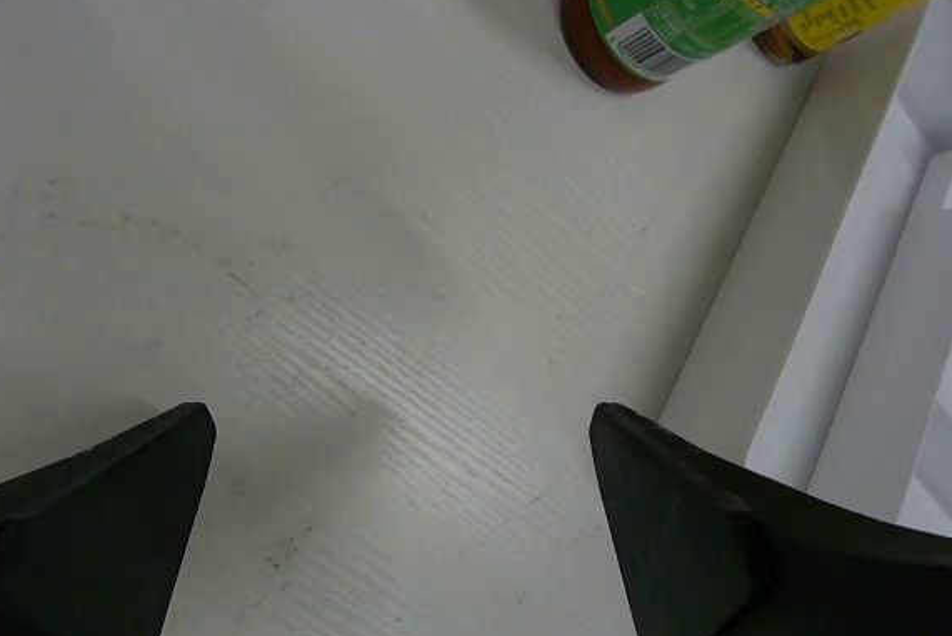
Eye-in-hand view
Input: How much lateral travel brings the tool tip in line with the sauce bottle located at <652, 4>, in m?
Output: 0.078 to the right
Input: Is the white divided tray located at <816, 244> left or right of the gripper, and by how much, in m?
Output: 0.150 to the right
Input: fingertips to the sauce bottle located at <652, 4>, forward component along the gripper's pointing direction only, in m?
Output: 0.129
